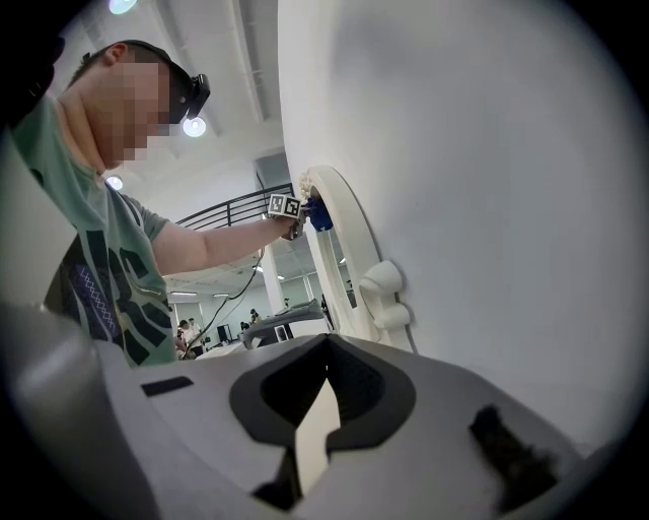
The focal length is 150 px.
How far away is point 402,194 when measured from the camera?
15.6 cm

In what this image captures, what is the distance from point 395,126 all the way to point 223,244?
0.49 meters

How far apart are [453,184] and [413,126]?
6.7 cm

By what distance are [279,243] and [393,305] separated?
3055 millimetres

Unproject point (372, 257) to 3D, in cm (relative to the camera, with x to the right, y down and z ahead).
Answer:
(7.7, -0.3, 24.7)

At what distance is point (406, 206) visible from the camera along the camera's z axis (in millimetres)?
157

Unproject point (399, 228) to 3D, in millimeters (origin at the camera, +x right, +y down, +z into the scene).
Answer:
(93, -40, 181)

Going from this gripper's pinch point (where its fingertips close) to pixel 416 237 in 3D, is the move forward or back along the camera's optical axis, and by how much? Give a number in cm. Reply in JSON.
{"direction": "forward", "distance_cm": 4.8}

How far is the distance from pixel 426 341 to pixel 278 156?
4674mm

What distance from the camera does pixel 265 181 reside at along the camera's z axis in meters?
3.69

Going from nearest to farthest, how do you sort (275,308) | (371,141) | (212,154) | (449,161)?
1. (449,161)
2. (371,141)
3. (275,308)
4. (212,154)

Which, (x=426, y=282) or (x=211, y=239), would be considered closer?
(x=426, y=282)

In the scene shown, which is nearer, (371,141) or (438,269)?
(438,269)

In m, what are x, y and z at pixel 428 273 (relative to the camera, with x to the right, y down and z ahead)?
(0.112, 0.015, 0.149)

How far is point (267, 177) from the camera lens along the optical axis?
12.098 feet

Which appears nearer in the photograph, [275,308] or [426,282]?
[426,282]

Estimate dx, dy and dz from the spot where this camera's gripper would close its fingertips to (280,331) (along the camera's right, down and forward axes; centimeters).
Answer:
(-31.3, 45.5, 89.6)

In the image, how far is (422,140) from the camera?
0.10 metres

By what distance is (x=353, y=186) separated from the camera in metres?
0.27

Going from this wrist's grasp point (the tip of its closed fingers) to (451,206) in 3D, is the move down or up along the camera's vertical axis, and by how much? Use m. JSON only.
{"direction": "up", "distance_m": 0.095}

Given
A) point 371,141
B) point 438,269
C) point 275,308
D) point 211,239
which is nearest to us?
point 438,269

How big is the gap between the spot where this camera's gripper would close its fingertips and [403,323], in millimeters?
154

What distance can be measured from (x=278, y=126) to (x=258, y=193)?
2322mm

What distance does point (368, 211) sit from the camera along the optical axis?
9.80 inches

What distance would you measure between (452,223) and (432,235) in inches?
1.09

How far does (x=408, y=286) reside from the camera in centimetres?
19.4

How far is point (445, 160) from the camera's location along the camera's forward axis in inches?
3.46
